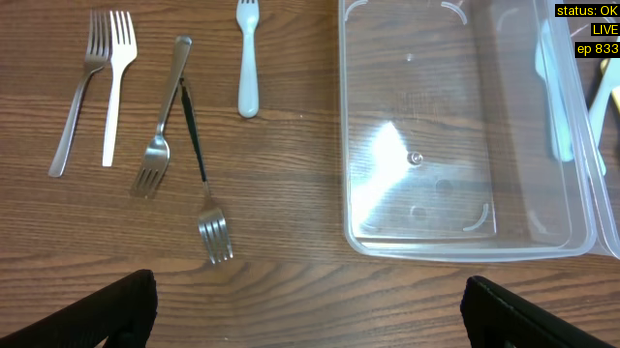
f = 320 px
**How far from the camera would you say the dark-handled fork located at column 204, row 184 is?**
0.321m.

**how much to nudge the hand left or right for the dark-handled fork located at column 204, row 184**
0.109m left.

